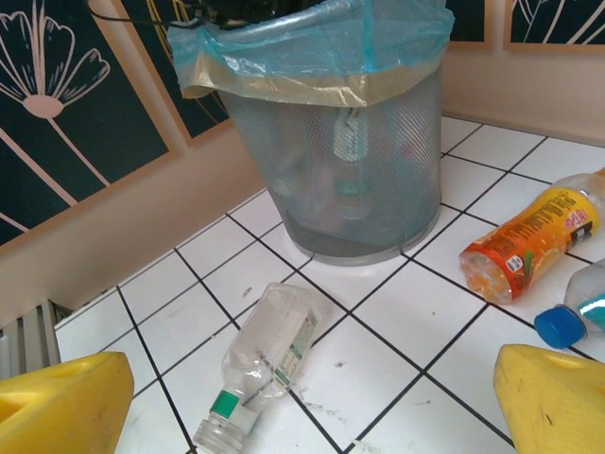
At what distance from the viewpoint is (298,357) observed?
0.355 meters

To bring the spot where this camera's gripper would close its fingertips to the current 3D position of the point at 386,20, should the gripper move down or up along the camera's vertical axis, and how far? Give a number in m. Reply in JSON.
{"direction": "up", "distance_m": 0.187}

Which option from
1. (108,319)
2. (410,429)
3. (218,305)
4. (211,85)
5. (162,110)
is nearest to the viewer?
(211,85)

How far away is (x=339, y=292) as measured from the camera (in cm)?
43.1

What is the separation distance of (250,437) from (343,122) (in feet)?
0.952

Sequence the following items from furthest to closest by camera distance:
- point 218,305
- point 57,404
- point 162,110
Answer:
point 162,110
point 218,305
point 57,404

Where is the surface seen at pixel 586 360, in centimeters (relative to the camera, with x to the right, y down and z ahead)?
(6.0, 2.7, 7.8)

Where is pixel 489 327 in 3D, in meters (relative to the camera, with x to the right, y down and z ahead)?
(0.176, 0.091, 0.349)

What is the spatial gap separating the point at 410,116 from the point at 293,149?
0.110m

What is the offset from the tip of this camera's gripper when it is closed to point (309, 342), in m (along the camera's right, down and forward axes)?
(0.005, 0.077, 0.277)

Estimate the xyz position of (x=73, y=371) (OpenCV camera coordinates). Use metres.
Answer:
(-0.049, 0.030, 0.079)

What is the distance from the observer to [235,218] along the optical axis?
0.607 metres

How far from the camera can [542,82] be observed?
54.1cm

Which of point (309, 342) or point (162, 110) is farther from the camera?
point (162, 110)

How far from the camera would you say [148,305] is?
1.670 ft

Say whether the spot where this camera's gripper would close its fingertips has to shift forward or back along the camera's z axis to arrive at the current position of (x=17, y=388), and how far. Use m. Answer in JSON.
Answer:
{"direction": "back", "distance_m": 0.021}

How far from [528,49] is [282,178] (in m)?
0.427

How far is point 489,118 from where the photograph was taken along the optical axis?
0.637 metres

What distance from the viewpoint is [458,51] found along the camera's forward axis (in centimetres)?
61.8

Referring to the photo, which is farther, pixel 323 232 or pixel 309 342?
pixel 323 232

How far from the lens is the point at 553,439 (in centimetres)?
7.2

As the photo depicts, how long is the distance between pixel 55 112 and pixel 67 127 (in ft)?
0.076

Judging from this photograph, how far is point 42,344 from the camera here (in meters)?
0.507

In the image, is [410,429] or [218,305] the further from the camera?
[218,305]

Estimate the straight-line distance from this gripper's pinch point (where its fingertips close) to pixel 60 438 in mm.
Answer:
53

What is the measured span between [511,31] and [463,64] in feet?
0.309

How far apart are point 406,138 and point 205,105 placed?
392 millimetres
